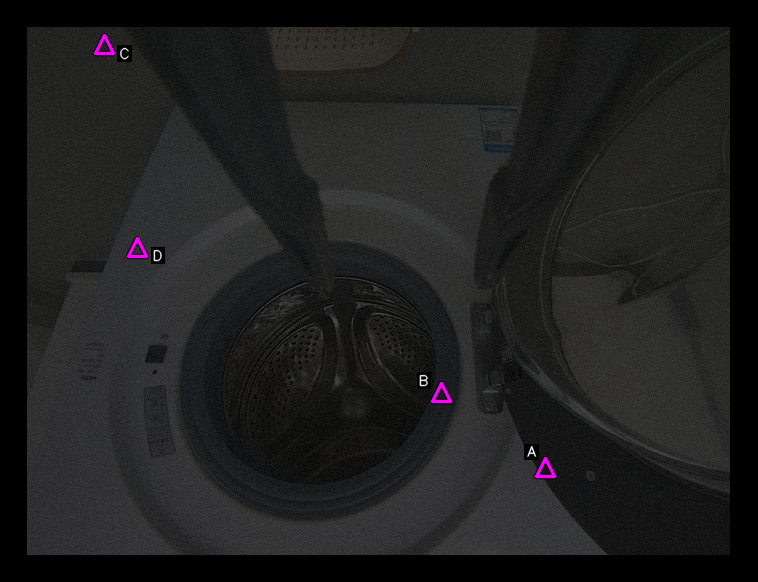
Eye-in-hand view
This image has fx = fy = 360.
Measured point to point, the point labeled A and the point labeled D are 22 inches apart.
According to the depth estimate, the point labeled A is 12 inches from the camera.
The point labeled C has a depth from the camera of 23 inches.
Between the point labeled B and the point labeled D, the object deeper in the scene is the point labeled D.
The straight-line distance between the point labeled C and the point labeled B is 30 inches.
